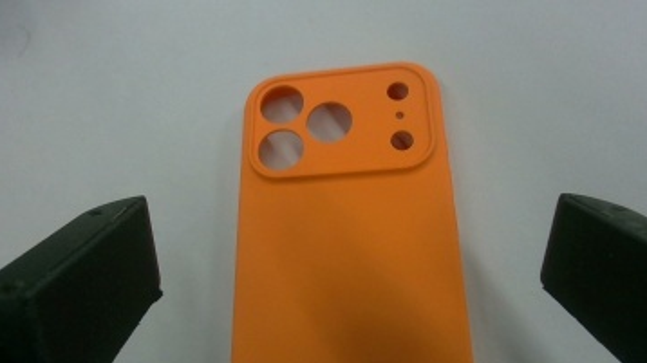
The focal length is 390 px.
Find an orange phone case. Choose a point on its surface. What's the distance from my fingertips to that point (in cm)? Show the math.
Where the fingertips would meet: at (352, 239), depth ≈ 11.2 cm
Orange phone case: at (349, 298), depth ≈ 12.4 cm
Forward = object depth − fingertip depth = 12.4 − 11.2 = 1.2 cm
Right of the fingertips ≈ 0.0 cm
Down from the fingertips ≈ 2.0 cm
Total distance = √(forward² + right² + down²) = √(1.2² + 0.0² + 2.0²) = 2.3 cm
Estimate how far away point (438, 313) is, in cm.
11.9
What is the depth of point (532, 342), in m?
0.12
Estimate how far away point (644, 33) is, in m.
0.15
